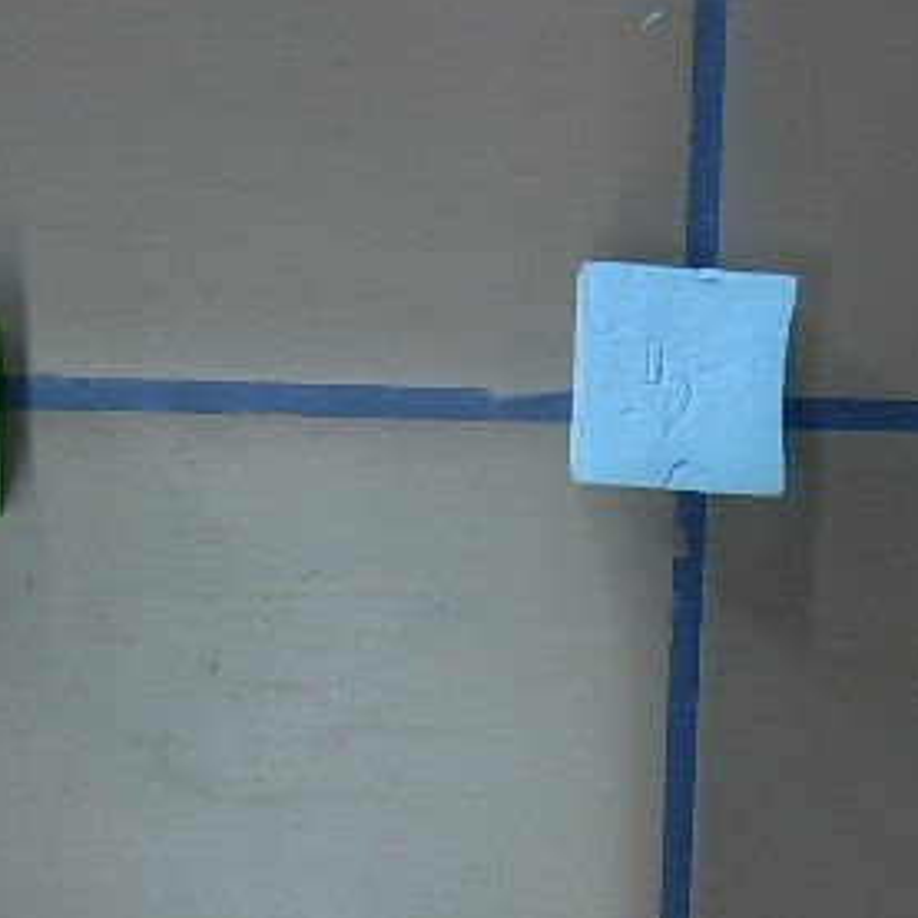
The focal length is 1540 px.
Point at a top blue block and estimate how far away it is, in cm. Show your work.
Position in the image: (681, 346)
Opposite edges: (675, 487), (687, 269)
Span in the image = sqrt((687 - 675)^2 + (487 - 269)^2) = 218 px
Real span: about 5.9 cm
Distance = focal length * real span / span in the image = 1540 * 5.9 / 218 = 41.7 cm
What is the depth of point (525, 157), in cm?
46.3
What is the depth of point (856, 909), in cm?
51.7
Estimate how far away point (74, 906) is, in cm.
50.9
